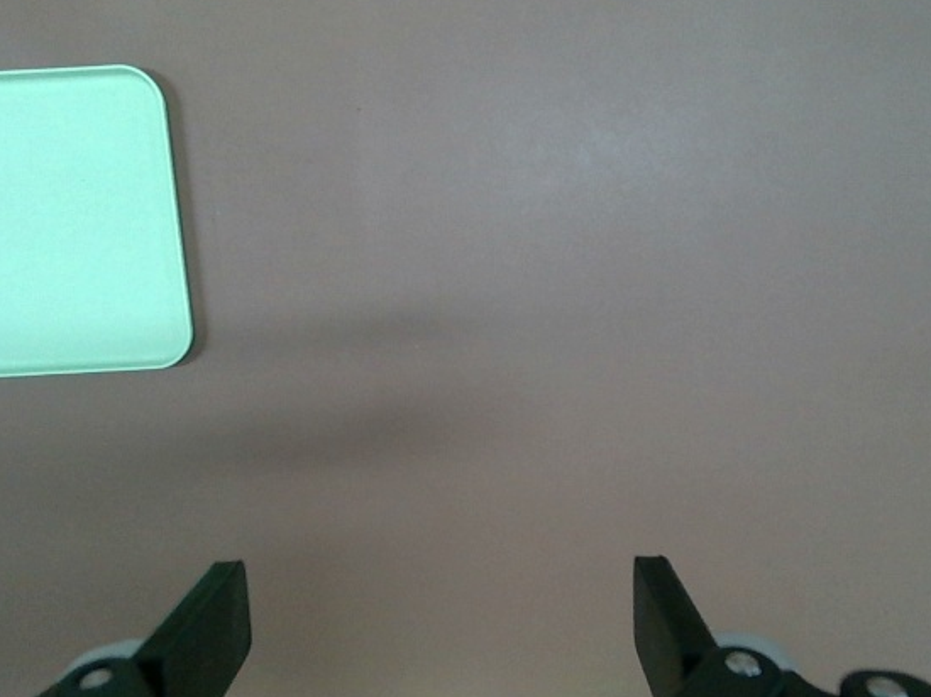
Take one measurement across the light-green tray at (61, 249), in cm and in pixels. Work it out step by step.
True size ≈ 26.6 cm
Edges: (51, 70), (66, 371)
Apparent size = √((66 - 51)² + (371 - 70)²) = 301 px
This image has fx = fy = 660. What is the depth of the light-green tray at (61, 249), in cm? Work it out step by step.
Depth = focal length × true size / apparent size = 660 × 26.6 / 301 = 58.3 cm
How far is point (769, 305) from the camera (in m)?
0.595
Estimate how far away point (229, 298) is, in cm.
59.5
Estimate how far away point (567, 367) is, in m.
0.605
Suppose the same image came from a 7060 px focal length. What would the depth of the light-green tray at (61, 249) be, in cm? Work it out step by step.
Depth = focal length × true size / apparent size = 7060 × 26.6 / 301 = 623.9 cm
